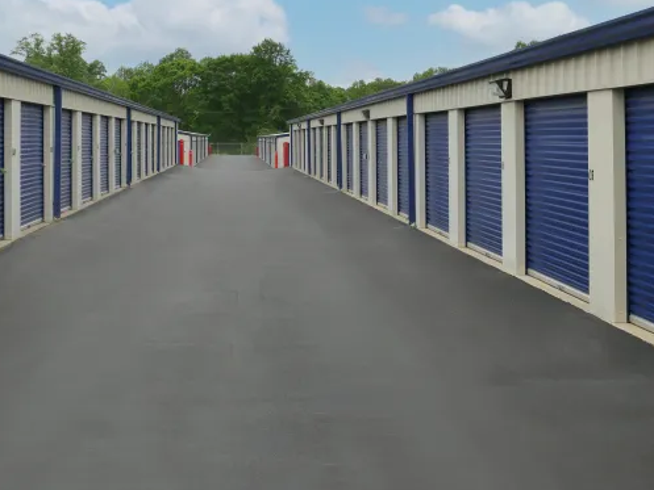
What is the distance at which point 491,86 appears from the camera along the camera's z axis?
13577 millimetres

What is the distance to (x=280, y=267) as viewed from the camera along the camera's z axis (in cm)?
1226

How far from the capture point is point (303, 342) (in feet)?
26.0

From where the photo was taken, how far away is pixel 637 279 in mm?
9086

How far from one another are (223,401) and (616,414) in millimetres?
2978

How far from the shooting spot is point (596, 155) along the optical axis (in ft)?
31.8

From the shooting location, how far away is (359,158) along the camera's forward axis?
27.8 metres

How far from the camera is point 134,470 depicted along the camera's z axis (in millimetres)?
4794

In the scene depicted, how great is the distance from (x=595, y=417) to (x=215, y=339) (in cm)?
365

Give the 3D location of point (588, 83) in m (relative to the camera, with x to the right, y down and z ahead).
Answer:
(3.26, -2.05, 9.87)

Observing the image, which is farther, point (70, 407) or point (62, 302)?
point (62, 302)

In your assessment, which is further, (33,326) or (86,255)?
(86,255)

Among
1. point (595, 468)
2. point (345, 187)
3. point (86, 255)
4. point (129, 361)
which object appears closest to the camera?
point (595, 468)

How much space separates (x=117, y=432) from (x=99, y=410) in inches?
19.5

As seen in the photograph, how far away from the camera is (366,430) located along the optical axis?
561cm

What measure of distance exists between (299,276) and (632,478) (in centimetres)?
695

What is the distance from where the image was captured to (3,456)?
491 centimetres

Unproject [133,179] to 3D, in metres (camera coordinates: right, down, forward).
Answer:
(-9.06, -3.07, 35.04)

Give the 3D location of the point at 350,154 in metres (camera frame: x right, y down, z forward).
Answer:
(0.88, -3.57, 30.01)

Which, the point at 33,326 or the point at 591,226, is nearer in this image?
the point at 33,326

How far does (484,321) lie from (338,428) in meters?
3.93

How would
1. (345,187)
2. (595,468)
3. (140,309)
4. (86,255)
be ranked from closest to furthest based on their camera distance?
(595,468)
(140,309)
(86,255)
(345,187)

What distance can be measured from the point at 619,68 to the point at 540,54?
2.26 m
